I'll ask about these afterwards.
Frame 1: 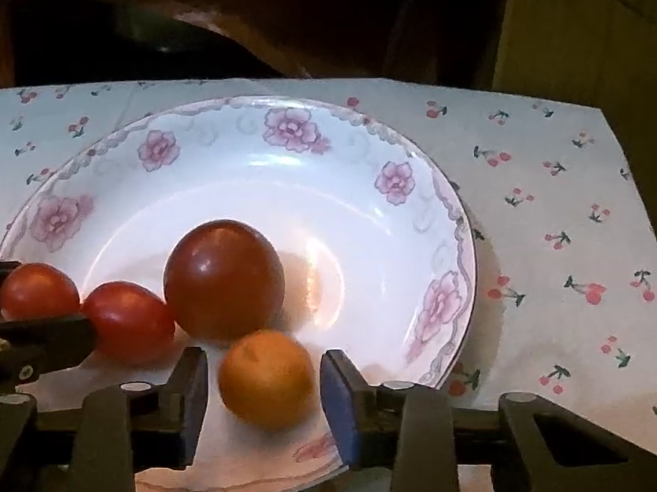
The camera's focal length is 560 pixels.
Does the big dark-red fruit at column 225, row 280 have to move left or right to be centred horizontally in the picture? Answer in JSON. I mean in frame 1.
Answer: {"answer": "right"}
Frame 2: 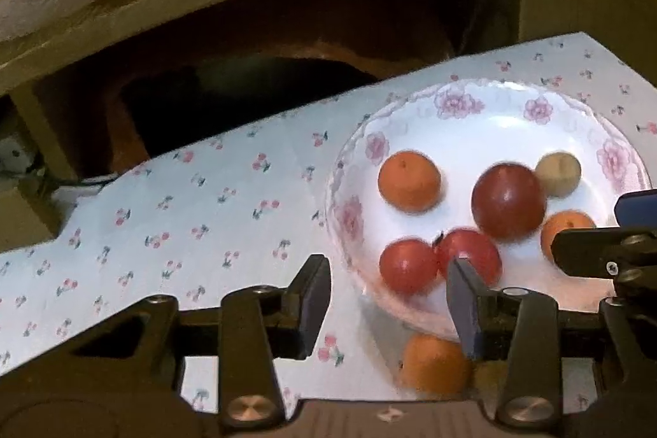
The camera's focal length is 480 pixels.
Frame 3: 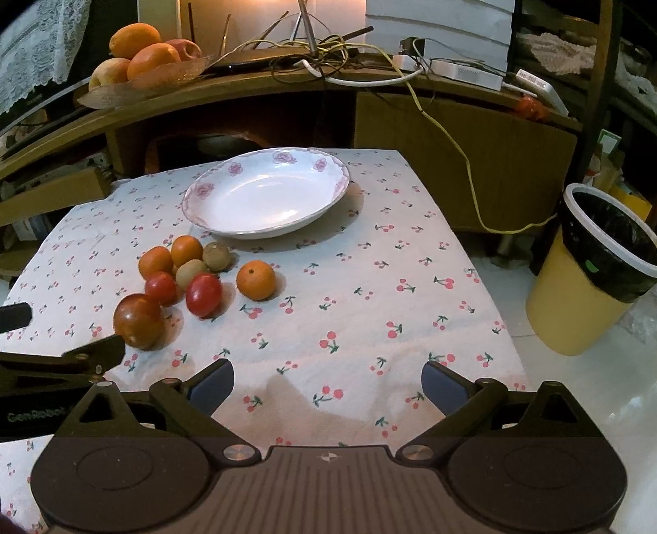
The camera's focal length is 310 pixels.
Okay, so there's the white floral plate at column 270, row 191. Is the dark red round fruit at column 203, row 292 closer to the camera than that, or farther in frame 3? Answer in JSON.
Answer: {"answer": "closer"}
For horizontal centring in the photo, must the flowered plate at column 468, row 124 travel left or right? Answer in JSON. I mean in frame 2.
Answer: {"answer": "left"}
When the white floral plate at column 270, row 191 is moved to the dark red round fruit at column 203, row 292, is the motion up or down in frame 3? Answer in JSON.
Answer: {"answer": "down"}
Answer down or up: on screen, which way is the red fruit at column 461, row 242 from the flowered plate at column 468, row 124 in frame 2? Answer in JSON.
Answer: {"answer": "down"}
